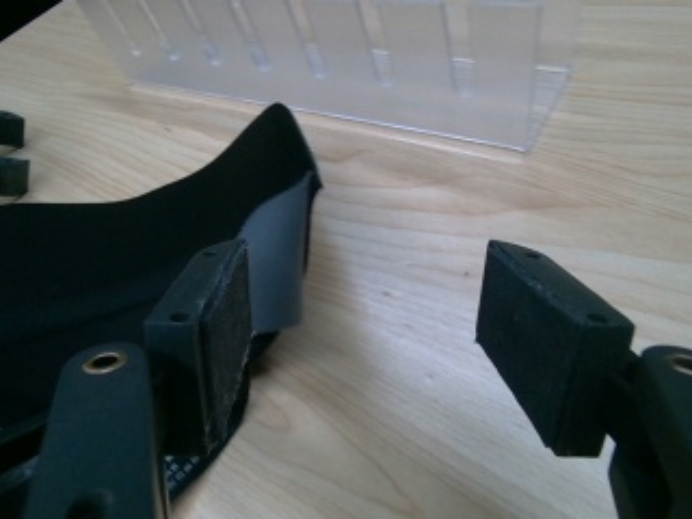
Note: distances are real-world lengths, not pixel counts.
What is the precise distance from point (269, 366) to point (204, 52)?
0.200m

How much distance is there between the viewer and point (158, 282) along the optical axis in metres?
0.220

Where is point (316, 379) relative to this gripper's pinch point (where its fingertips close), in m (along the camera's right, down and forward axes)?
(-0.016, 0.039, 0.064)

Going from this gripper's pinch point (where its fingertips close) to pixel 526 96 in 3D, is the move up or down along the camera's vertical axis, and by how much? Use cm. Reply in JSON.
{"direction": "up", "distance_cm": 7.4}

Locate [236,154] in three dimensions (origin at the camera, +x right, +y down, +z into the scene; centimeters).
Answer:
(-5.8, -5.5, 24.5)

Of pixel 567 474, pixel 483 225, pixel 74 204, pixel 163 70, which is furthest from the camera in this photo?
pixel 163 70

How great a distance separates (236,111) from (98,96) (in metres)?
0.139

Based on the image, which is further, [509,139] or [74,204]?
[74,204]

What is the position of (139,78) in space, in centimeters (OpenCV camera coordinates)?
(-15.4, -13.4, 34.2)

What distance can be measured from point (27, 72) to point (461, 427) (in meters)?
0.475

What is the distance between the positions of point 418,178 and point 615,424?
167 millimetres

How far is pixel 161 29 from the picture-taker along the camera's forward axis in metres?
0.280

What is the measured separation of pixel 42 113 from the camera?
35.9 cm

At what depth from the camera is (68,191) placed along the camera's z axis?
0.287 meters

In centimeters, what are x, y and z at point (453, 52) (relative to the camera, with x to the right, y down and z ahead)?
(4.4, -8.6, 19.6)

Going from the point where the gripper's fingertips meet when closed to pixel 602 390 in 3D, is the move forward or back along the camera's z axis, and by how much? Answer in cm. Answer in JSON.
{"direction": "back", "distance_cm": 3.7}

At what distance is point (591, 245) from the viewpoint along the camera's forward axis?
18.5 cm

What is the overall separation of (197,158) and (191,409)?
23.0 cm

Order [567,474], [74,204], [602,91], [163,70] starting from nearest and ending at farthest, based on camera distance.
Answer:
1. [567,474]
2. [602,91]
3. [74,204]
4. [163,70]

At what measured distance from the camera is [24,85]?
398 mm

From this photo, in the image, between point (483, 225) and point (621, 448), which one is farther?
point (483, 225)

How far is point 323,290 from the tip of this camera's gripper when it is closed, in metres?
0.089

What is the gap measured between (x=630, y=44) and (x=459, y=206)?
13.8 centimetres

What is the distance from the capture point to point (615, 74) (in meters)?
0.239

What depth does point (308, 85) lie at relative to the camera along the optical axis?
0.848 feet

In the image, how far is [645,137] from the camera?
0.691 ft

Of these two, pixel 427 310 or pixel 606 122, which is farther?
pixel 606 122
